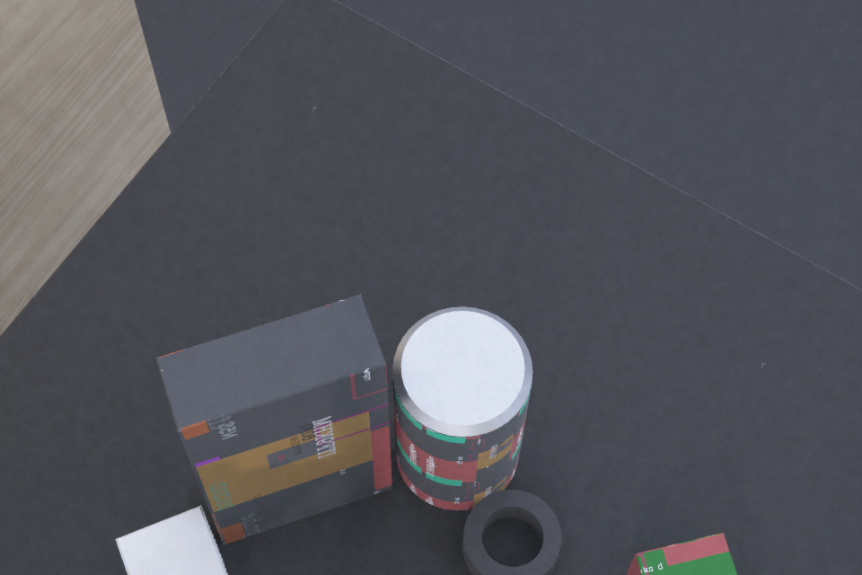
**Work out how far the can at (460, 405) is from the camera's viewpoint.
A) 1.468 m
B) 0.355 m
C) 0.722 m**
C)

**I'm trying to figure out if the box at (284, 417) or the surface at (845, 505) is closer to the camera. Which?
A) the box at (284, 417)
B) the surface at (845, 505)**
A)

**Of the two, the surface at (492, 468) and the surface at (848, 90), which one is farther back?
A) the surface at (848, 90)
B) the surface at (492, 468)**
A)

